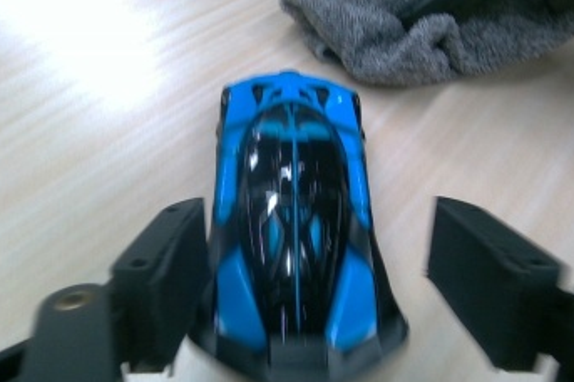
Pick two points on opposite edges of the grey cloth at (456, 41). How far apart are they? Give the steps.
Physical size ~ 14.2 cm
Edges: (307, 41), (563, 41)
Apparent size = 563 - 307 = 256 px
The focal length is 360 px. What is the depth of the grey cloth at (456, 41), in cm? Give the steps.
Depth = focal length * physical size / apparent size = 360 * 14.2 / 256 = 20.0 cm
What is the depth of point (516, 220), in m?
0.17
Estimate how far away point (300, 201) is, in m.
0.13
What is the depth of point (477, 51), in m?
0.20
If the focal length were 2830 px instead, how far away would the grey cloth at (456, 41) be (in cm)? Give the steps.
Depth = focal length * physical size / apparent size = 2830 * 14.2 / 256 = 157.0 cm
